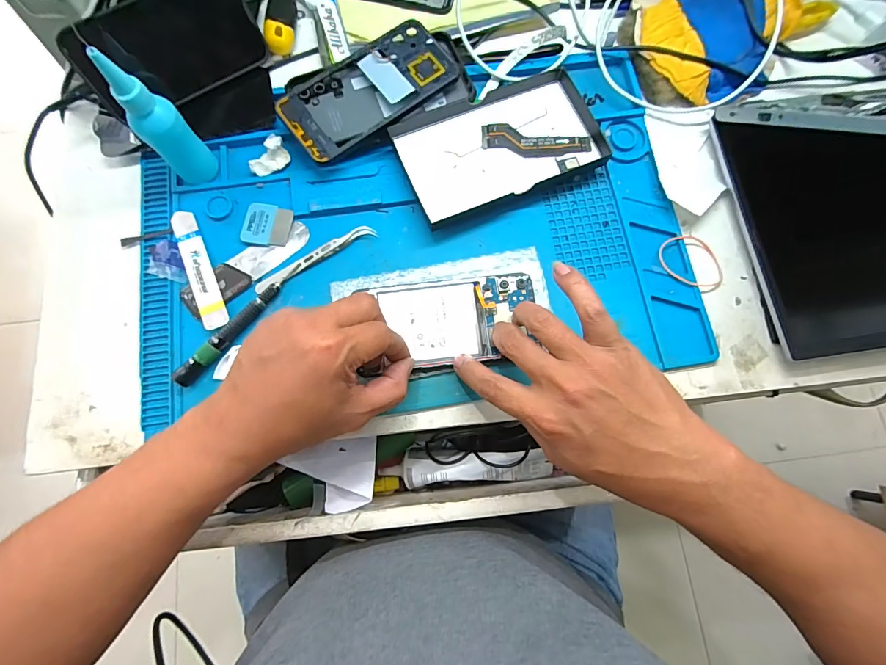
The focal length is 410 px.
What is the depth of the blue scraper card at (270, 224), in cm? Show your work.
Opposite edges: (242, 224), (293, 224)
True size across the line of sight ≈ 4.5 cm
Size in pixels = 293 - 242 = 51 px
Distance = focal length × true size / size in pixels = 410 × 4.5 / 51 = 36.2 cm
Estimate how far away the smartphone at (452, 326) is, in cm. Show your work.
Opposite edges: (383, 315), (535, 299)
True size across the line of sight ≈ 12.8 cm
Size in pixels = √((535 - 383)² + (315 - 299)²) = 153 px
Distance = focal length × true size / size in pixels = 410 × 12.8 / 153 = 34.3 cm
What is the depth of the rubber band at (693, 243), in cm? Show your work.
Opposite edges: (658, 247), (723, 279)
True size across the line of sight ≈ 6.6 cm
Size in pixels = √((723 - 658)² + (279 - 247)²) = 72 px
Distance = focal length × true size / size in pixels = 410 × 6.6 / 72 = 37.6 cm
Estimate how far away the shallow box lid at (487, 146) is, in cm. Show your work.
Opposite edges: (407, 176), (591, 112)
True size across the line of sight ≈ 17.9 cm
Size in pixels = √((591 - 407)² + (176 - 112)²) = 195 px
Distance = focal length × true size / size in pixels = 410 × 17.9 / 195 = 37.6 cm
